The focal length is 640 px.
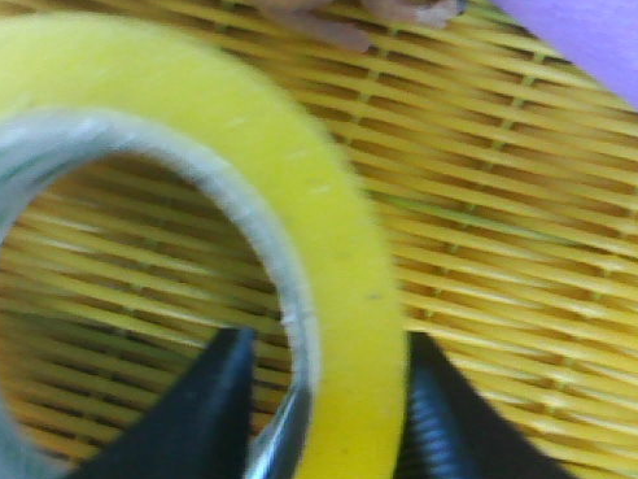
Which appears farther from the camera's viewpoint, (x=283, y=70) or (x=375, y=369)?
(x=283, y=70)

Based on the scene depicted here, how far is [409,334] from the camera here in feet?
0.346

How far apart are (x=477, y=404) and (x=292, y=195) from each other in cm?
3.9

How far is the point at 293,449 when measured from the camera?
97 millimetres

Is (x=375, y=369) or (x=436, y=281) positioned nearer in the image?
(x=375, y=369)

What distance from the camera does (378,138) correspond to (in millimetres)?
153

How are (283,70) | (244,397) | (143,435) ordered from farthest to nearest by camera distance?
(283,70) > (244,397) > (143,435)

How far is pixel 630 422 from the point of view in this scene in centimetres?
15.2

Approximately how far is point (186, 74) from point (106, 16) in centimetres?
7.2

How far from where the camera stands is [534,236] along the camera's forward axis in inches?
6.04

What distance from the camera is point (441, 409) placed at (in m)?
0.084

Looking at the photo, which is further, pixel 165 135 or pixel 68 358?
pixel 68 358

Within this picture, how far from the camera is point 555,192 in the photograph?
6.01 inches

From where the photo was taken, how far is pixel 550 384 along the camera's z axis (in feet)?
0.507

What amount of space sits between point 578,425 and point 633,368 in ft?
0.062

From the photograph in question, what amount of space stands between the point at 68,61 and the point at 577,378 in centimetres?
13.0

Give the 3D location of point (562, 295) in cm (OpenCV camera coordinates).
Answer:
(5.8, 1.3, 15.4)

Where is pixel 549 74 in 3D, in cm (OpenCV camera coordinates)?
(5.4, -3.9, 15.0)

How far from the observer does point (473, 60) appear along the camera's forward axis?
5.94 inches

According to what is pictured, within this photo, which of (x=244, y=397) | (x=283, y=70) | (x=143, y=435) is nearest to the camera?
(x=143, y=435)

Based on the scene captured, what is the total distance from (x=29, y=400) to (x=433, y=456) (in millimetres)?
117

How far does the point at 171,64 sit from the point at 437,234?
0.082m

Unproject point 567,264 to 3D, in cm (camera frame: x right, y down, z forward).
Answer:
(5.9, 0.6, 15.3)
